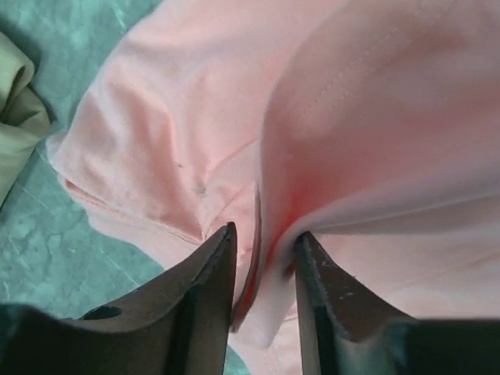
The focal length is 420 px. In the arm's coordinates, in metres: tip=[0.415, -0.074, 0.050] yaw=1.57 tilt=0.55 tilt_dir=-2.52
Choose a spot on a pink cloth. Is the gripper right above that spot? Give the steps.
Pink cloth: at (404, 93)
Spot straight below the gripper: (268, 233)
Error right in the image ≈ 0.040 m
Error up in the image ≈ 0.049 m
Image right, in the arm's axes = (cos(yaw), sin(yaw)) = (cos(1.57), sin(1.57)) = (0.001, 1.000)
Image up, in the arm's axes = (-sin(yaw), cos(yaw)) = (-1.000, 0.001)
Move = error right × image right + error up × image up = 0.040 × (0.001, 1.000) + 0.049 × (-1.000, 0.001) = (-0.049, 0.040) m
Goal = tip + move = (0.415, -0.074) + (-0.049, 0.040) = (0.366, -0.034) m
Length of the move = √((-0.049)² + 0.040²) = 0.063 m
Lined up (within 0.02 m)? 0.063 ≥ 0.02, so no
